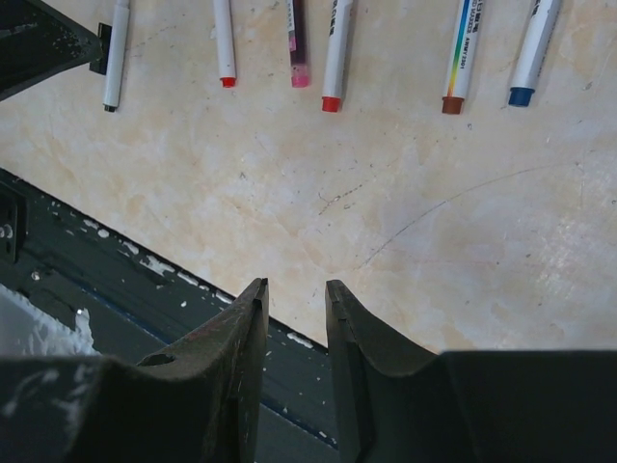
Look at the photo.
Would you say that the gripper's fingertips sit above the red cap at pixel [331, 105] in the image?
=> No.
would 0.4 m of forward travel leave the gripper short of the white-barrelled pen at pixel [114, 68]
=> No.
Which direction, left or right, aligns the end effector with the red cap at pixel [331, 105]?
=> Right.
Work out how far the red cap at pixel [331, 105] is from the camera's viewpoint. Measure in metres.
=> ~0.207 m.
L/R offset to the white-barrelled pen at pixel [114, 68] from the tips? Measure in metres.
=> 0.136 m left.
